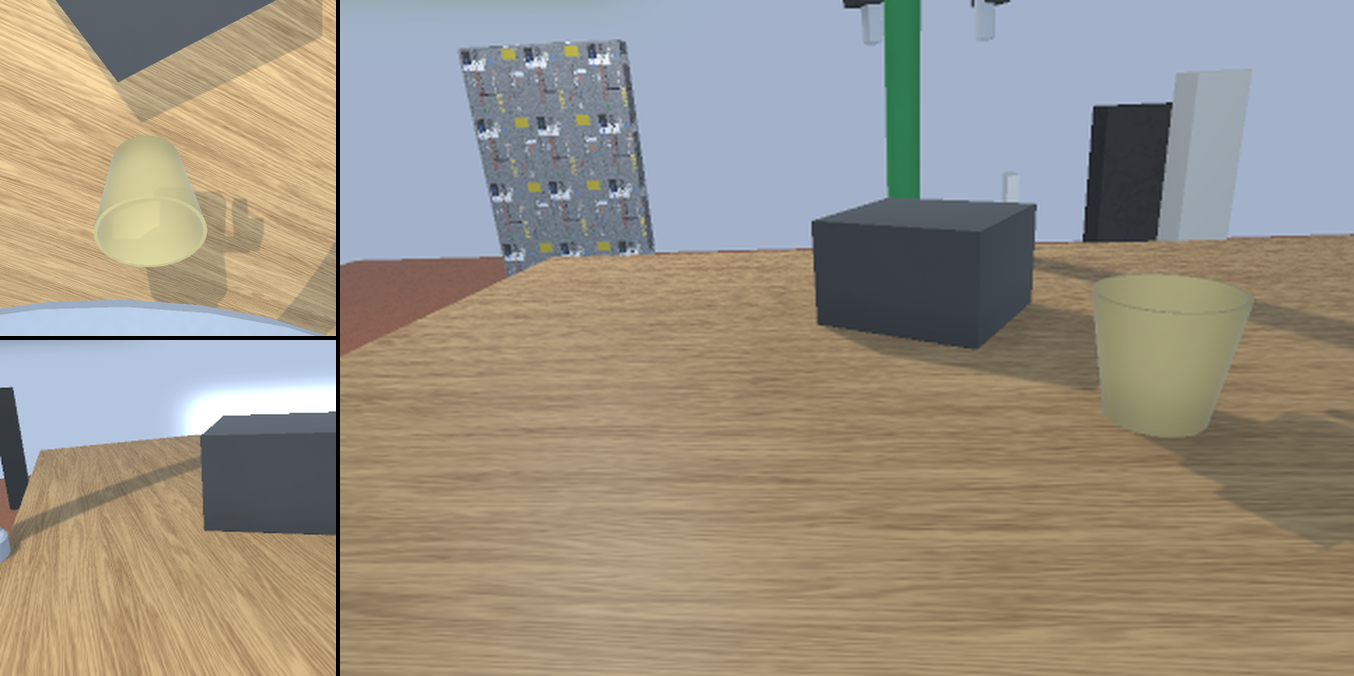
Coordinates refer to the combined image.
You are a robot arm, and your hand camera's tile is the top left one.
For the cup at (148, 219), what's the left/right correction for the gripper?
The left/right gap between the gripper fingers and the cup at (148, 219) measures 1.9 centimetres to the right.

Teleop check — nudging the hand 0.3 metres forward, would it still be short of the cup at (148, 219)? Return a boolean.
False

